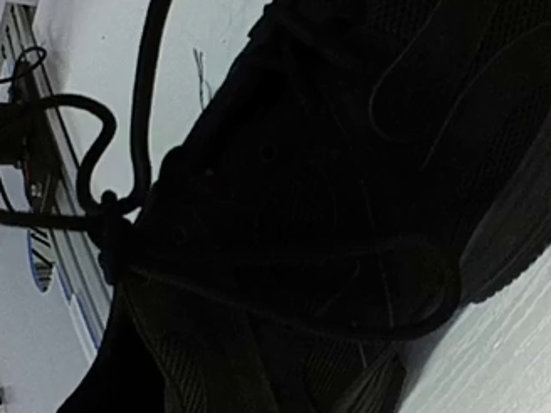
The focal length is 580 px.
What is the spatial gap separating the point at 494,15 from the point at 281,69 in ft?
0.18

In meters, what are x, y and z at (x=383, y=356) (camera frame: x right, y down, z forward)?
(0.033, 0.047, 0.174)

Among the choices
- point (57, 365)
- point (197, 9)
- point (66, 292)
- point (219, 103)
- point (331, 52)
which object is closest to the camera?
point (331, 52)

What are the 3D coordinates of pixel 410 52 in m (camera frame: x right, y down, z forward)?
(0.032, -0.036, 0.130)

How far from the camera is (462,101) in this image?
131mm

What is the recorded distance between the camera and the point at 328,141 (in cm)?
14.0

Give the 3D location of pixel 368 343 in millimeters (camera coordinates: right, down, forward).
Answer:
(25, 38, 157)

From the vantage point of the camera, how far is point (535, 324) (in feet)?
0.56

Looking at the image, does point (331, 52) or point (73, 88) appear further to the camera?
point (73, 88)

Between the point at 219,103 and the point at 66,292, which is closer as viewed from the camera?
the point at 219,103

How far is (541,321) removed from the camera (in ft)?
0.55

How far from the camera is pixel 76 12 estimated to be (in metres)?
0.50

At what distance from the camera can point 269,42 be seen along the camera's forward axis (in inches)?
6.04

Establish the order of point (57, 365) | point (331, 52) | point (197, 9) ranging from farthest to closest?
point (57, 365) → point (197, 9) → point (331, 52)

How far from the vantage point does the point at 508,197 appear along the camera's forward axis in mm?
143

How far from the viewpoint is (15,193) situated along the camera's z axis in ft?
2.09

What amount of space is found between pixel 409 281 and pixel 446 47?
0.06m

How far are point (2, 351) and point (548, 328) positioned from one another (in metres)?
0.76

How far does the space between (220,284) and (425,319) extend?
6.1 centimetres

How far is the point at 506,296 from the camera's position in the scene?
17.9cm

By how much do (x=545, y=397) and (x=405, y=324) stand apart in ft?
0.19

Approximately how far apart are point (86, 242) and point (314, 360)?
1.084 ft

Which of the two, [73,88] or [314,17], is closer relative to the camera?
[314,17]
